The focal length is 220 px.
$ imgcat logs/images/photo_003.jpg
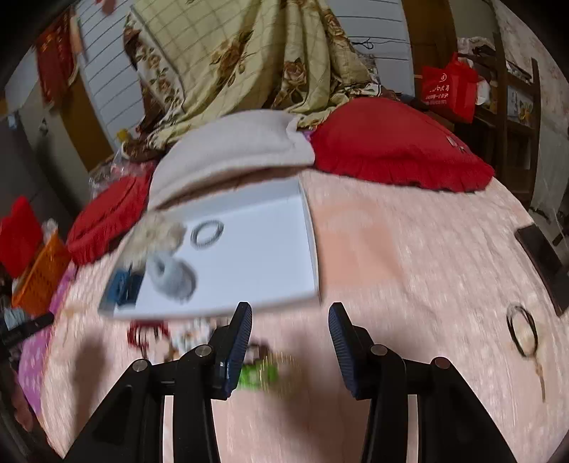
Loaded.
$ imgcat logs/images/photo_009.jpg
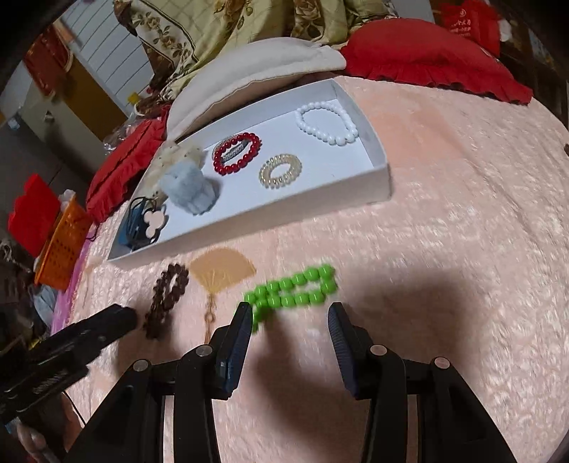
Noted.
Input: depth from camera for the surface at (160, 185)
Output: 0.226 meters or so.
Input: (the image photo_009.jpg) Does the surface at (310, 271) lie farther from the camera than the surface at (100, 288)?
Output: Nope
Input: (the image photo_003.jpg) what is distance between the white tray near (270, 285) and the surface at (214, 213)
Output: Close to 0.196 meters.
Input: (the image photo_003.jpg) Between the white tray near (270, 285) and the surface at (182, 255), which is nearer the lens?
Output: It's the white tray near (270, 285).
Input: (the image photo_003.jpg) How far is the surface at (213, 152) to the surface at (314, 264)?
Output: Best guess: 0.311 meters.
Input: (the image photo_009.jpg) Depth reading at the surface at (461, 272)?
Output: Somewhere near 0.103 meters.
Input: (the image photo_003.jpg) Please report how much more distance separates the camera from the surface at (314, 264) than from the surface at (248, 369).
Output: That's about 0.046 meters.
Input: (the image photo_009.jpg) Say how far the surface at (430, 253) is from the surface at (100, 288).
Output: Just about 0.434 meters.
